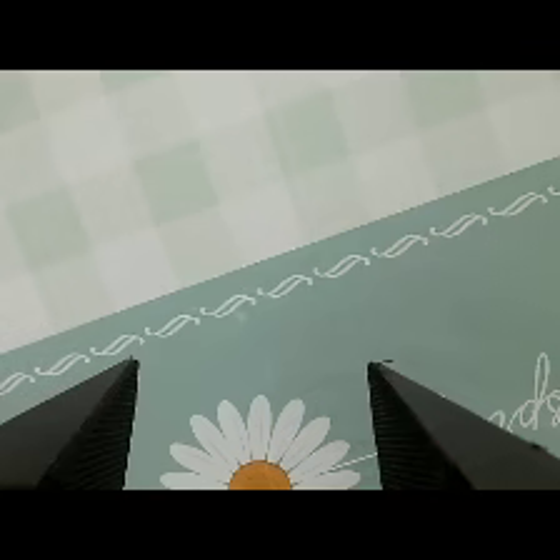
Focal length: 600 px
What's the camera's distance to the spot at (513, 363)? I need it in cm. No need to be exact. 35cm.
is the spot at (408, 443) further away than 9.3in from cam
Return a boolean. False
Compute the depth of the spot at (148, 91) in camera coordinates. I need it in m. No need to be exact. 0.33m.
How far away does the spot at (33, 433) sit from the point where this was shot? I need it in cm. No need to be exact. 9cm.
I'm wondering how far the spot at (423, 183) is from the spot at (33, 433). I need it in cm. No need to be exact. 28cm.
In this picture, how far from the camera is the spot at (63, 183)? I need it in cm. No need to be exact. 33cm.
